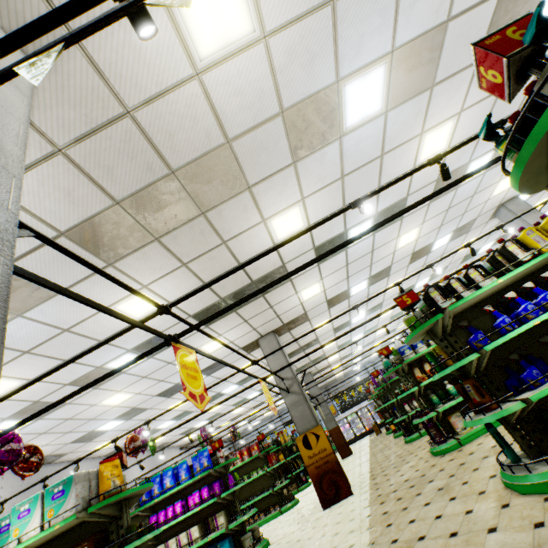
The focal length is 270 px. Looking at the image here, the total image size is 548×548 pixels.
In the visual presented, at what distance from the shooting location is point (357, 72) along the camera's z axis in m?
3.89

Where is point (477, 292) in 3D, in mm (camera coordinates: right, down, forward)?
(2618, 237, 3527)

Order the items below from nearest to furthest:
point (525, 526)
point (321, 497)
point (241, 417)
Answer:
point (525, 526)
point (321, 497)
point (241, 417)

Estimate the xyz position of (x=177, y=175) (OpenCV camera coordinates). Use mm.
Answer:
(-1385, -1410, 3939)

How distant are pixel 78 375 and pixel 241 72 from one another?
7.52 meters

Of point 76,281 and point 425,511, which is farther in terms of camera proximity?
point 76,281

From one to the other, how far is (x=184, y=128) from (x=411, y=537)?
18.9 ft

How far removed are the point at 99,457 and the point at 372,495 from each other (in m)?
12.9

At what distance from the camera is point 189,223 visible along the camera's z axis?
4668mm

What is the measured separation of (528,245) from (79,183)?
6.01 meters

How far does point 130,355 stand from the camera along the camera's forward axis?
7.12m

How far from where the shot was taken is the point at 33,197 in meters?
3.37

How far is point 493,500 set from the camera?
10.2 ft

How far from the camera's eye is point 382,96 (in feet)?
14.3

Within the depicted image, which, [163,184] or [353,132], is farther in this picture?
[353,132]

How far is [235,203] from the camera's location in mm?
4766

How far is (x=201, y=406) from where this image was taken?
301 centimetres

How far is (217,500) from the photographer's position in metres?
6.45

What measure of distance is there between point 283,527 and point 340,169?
910cm

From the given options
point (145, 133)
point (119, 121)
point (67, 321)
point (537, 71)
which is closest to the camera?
point (537, 71)

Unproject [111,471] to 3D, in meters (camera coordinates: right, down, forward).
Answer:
(-2.38, 2.90, 4.03)

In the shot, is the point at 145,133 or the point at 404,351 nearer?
the point at 145,133

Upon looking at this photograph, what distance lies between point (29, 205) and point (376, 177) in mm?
5886
